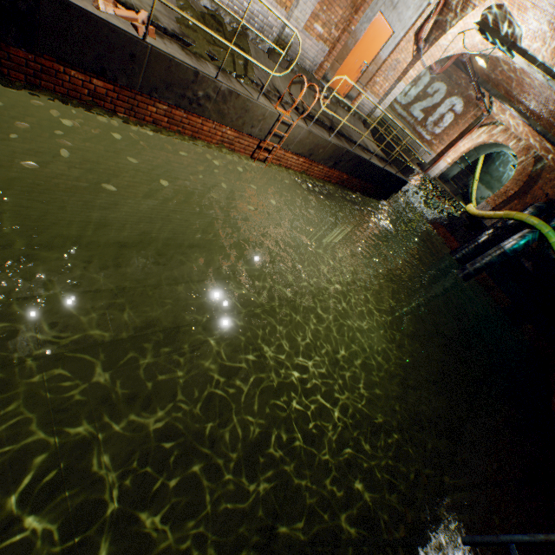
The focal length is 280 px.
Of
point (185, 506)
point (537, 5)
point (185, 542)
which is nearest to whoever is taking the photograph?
point (185, 542)

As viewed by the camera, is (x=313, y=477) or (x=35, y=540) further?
(x=313, y=477)

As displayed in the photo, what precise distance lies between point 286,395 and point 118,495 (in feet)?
15.0

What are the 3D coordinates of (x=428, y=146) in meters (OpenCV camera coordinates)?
(9.76, -8.42, 17.91)

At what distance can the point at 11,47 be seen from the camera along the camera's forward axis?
346 centimetres

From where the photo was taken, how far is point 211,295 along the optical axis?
8.57 metres

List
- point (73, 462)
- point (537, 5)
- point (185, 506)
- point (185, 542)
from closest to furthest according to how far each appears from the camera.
point (73, 462) < point (185, 542) < point (185, 506) < point (537, 5)

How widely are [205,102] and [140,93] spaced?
110 centimetres

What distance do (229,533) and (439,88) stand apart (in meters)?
23.3

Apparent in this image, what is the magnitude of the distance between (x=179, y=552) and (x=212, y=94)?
834 centimetres

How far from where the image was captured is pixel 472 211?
1531 cm

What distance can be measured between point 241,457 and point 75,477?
132 inches

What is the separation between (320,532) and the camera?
6.36 m

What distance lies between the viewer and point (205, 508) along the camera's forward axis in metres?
5.66

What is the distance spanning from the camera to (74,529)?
14.4ft

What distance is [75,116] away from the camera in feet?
14.4

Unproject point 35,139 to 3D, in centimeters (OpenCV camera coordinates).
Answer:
(-384, -219, 439)

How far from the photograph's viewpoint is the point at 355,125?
10.5 m

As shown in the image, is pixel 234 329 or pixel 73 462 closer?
pixel 73 462

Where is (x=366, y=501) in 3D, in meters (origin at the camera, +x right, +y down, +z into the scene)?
(2.37, 5.97, 7.39)

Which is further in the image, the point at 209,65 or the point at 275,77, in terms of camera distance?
the point at 275,77

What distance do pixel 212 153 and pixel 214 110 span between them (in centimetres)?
103

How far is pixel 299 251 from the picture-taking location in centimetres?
1235
